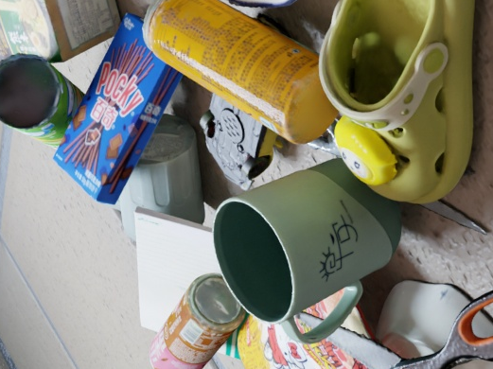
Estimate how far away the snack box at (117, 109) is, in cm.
78.1
